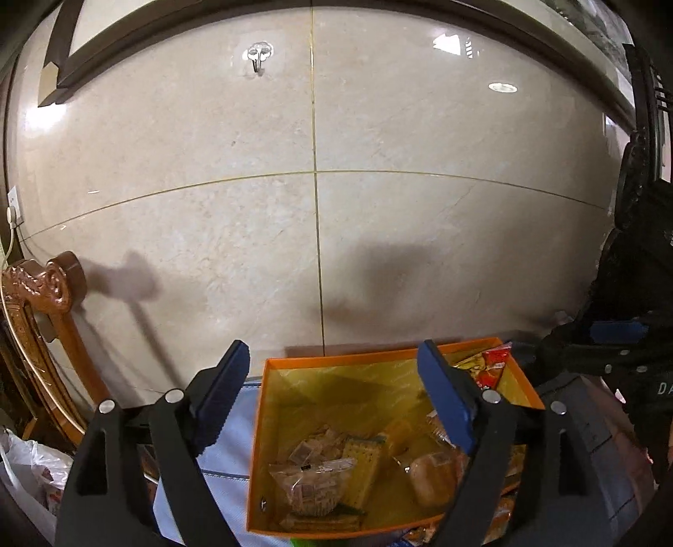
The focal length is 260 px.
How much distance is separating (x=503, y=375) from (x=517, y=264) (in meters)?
0.165

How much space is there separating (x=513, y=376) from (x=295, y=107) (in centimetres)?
41.9

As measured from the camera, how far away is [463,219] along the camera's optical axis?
0.922ft

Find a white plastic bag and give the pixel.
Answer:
[33, 463]

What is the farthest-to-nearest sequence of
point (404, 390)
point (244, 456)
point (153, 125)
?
point (404, 390), point (244, 456), point (153, 125)

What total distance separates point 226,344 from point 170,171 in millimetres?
256

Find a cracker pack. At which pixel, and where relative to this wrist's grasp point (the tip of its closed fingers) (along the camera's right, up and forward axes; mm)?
[361,458], offset (35, -180, 120)

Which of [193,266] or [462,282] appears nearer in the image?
[193,266]

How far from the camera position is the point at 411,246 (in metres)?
0.297

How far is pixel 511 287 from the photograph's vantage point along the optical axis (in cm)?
33.7

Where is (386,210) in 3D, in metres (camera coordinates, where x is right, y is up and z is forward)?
(0.059, 0.073, 0.274)

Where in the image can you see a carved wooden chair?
(42, 303)

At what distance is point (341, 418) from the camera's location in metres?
0.338

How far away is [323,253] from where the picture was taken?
297 mm

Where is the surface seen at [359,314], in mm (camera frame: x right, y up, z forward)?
(36, -50, 342)

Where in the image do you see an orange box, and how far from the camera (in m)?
[269,425], 0.255 m

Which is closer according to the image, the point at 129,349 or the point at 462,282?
the point at 462,282

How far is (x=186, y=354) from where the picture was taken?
0.374m

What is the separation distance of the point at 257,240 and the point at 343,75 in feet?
0.669

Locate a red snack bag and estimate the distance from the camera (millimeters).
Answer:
[490,366], 293 millimeters

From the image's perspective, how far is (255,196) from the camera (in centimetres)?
25.9

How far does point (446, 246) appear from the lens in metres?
0.298
